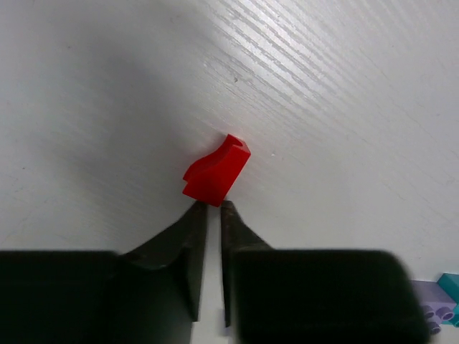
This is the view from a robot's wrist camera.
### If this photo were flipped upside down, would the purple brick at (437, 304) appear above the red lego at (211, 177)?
Yes

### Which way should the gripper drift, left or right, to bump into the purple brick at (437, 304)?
Right

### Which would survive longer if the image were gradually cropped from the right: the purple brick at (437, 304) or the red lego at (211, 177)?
The red lego

